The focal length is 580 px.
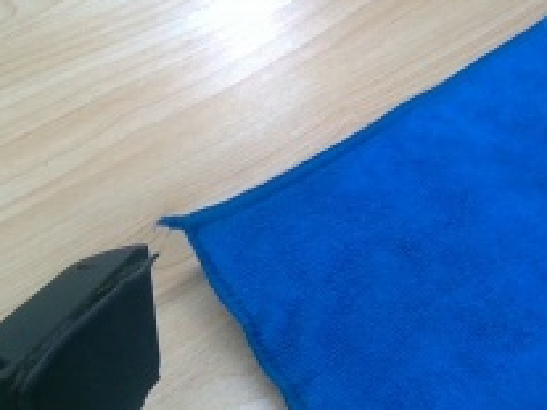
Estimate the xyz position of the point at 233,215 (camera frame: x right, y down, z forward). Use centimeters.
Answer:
(-1.5, 0.4, 23.0)

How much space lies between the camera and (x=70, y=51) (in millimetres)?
289

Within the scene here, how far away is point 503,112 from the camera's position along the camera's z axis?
26.8 centimetres

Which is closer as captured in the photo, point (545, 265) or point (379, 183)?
point (545, 265)

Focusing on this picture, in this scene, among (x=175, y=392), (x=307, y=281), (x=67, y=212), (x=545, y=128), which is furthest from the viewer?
(x=545, y=128)

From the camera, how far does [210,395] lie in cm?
18.9

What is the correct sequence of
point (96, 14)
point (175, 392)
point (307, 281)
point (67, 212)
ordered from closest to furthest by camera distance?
point (175, 392)
point (307, 281)
point (67, 212)
point (96, 14)

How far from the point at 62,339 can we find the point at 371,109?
0.22m

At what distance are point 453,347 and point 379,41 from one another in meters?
0.17

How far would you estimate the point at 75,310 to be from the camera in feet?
0.25

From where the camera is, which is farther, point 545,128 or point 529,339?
point 545,128

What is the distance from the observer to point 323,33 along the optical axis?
302 mm

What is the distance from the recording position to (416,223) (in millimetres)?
228

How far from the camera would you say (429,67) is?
0.29 m

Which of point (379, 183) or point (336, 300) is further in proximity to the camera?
point (379, 183)

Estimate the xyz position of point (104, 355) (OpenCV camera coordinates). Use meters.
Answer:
(-0.023, 0.020, 0.079)

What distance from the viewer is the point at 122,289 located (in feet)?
0.28

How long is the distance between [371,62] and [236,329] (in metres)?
0.16

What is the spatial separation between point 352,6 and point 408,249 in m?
0.16

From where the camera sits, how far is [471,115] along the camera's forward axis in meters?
0.27

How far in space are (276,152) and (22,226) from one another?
0.340 feet

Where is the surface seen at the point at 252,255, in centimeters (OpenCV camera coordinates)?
(-0.7, 1.9, 21.9)

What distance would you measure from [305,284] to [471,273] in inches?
2.55
